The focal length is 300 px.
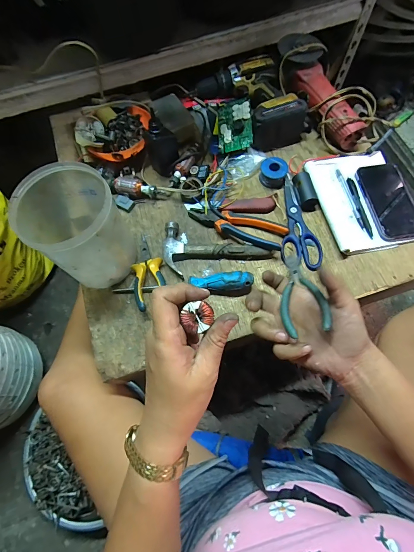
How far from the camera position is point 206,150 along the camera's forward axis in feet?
2.19

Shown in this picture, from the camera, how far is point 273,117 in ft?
1.93

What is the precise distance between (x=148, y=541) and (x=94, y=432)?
0.28 meters

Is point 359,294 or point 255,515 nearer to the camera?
point 255,515

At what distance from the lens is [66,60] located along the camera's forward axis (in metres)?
0.61

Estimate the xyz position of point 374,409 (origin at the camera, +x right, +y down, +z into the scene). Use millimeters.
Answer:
(176, 140, 313)

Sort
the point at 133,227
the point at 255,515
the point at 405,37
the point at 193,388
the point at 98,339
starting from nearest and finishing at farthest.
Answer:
the point at 193,388 → the point at 255,515 → the point at 98,339 → the point at 133,227 → the point at 405,37

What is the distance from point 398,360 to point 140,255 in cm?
45.4

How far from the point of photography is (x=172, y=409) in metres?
0.24

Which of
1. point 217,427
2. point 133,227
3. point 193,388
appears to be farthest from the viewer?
point 217,427

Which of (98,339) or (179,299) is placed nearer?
(179,299)

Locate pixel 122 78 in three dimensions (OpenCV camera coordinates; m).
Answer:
(-0.188, -0.438, 0.661)

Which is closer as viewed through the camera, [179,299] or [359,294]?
[179,299]

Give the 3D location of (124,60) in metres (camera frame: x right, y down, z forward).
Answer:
(-0.178, -0.465, 0.643)

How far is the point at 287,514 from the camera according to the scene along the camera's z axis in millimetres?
312

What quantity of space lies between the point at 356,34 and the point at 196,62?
43.2cm

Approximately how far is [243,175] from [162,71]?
1.038 feet

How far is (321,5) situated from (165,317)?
82.6 cm

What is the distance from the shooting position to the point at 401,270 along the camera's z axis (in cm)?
53.3

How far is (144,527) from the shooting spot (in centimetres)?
24.8

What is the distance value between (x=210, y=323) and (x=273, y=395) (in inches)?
22.10

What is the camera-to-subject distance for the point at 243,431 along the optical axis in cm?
68.9

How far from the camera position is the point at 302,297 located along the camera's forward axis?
336mm
